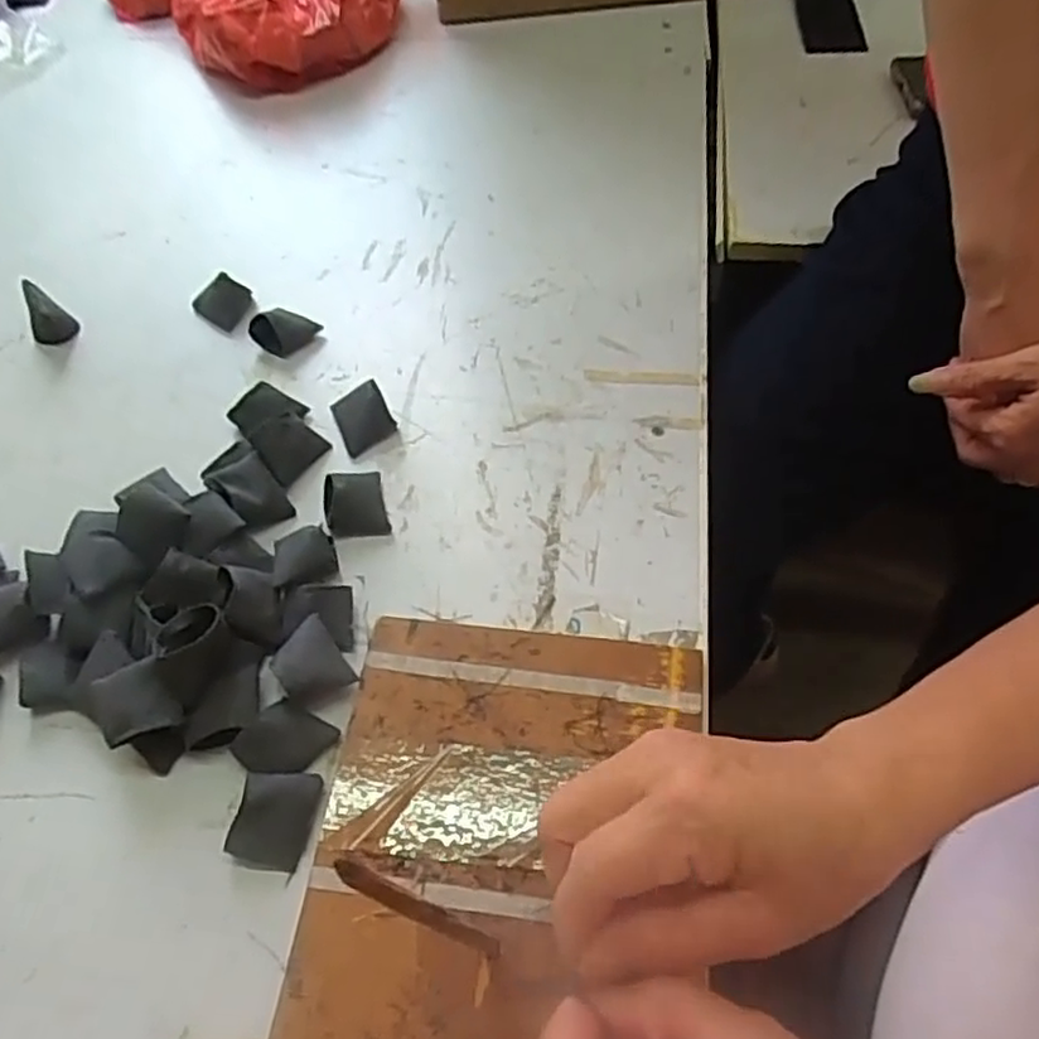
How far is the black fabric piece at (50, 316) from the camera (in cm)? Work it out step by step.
Opposite edges: (21, 281), (79, 333)
Actual size ≈ 5.7 cm
Size in the image = √((79 − 21)² + (333 − 281)²) = 78 px
Focal length ≈ 800 px
Depth = focal length × actual size ÷ size in the image = 800 × 5.7 ÷ 78 = 58.5 cm
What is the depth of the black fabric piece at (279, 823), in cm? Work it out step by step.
Opposite edges: (290, 773), (258, 869)
Actual size ≈ 4.9 cm
Size in the image = √((290 − 258)² + (869 − 773)²) = 101 px
Depth = focal length × actual size ÷ size in the image = 800 × 4.9 ÷ 101 = 38.8 cm
